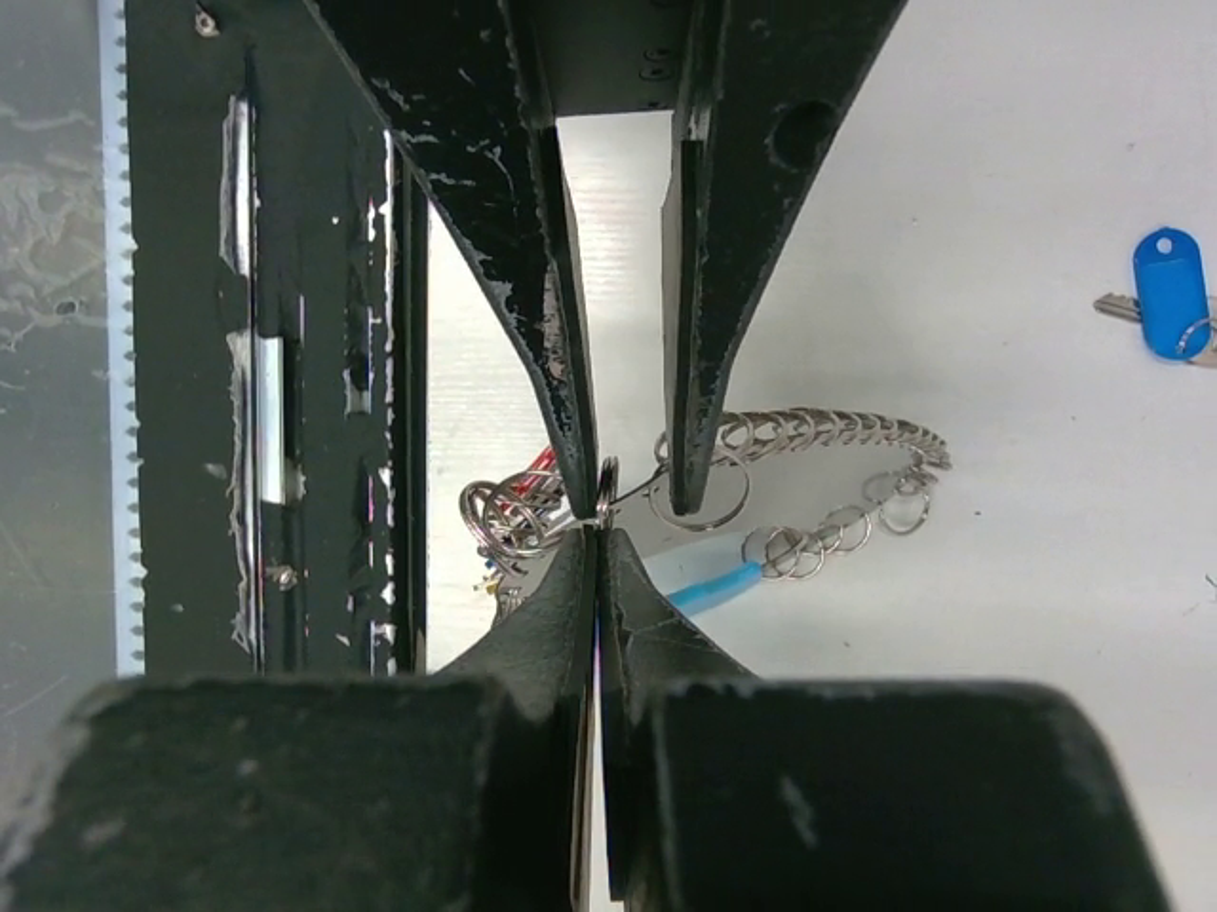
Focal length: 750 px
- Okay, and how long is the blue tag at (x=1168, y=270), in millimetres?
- roughly 49 millimetres
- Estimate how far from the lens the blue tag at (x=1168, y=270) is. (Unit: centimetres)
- roughly 26.9 centimetres
